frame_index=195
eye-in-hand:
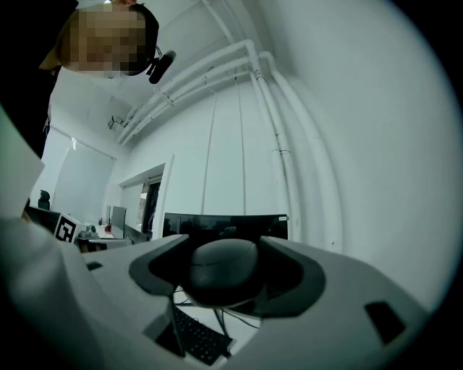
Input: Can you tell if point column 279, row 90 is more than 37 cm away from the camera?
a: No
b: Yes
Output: b
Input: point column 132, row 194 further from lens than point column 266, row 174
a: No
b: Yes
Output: b
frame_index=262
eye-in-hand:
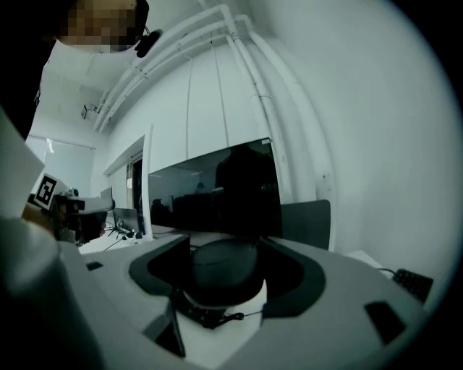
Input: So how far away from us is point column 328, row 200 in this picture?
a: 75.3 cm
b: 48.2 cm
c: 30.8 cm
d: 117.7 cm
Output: c
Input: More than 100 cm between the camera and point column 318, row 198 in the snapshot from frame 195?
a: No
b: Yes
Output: a
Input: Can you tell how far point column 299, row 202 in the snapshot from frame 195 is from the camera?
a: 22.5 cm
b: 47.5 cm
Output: b
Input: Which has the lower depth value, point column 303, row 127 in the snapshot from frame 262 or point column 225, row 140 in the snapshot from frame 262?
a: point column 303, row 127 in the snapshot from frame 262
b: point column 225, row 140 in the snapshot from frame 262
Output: a
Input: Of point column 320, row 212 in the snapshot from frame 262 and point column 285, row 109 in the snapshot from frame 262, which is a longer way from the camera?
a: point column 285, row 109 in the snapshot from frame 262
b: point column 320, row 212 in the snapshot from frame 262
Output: a
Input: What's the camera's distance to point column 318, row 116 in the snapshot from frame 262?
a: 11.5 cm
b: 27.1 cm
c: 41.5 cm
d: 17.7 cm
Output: c
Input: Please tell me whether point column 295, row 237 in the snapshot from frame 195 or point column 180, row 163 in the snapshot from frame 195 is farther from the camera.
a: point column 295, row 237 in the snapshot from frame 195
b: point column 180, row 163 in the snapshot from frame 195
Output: b
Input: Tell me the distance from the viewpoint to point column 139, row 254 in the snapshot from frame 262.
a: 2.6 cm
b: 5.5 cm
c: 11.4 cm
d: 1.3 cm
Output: b
